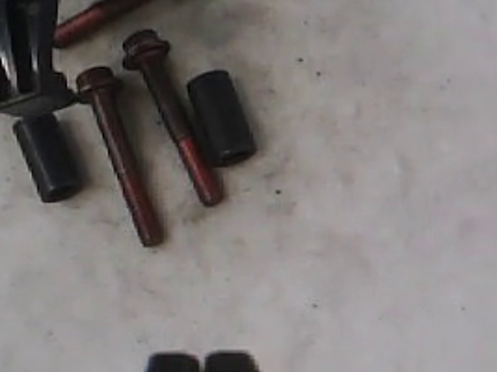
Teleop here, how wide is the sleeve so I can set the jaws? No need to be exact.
roughly 0.02 metres
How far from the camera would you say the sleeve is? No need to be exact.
roughly 0.34 metres
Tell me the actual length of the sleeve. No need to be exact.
roughly 0.04 metres
